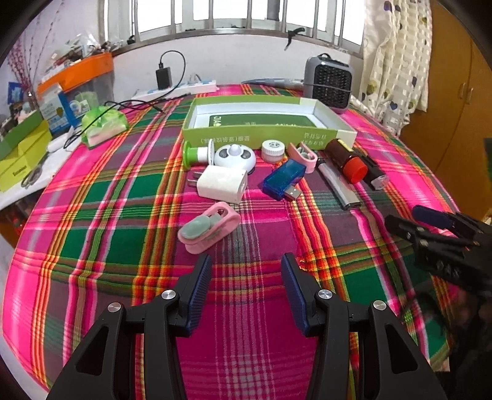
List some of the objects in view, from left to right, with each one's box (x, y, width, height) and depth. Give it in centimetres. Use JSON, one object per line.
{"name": "green tissue pack", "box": [81, 106, 48, 43], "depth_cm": 24.2}
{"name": "pink nail clipper", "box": [177, 202, 64, 52], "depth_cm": 13.5}
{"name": "green cardboard box", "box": [182, 95, 175, 55], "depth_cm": 29.3}
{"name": "green and white spool", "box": [182, 139, 33, 31], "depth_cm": 18.9}
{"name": "white power adapter", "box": [188, 165, 60, 39], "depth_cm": 16.0}
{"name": "white round plastic device", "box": [214, 144, 42, 30], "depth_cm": 19.2}
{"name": "white round cap", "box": [262, 139, 23, 18], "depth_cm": 20.5}
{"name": "blue usb card reader", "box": [262, 159, 44, 42], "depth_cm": 17.2}
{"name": "pink nail clipper", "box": [287, 142, 31, 32], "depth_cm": 21.3}
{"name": "grey portable heater", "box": [303, 53, 50, 60], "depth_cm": 30.8}
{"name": "brown bottle", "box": [325, 139, 43, 45], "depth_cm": 18.7}

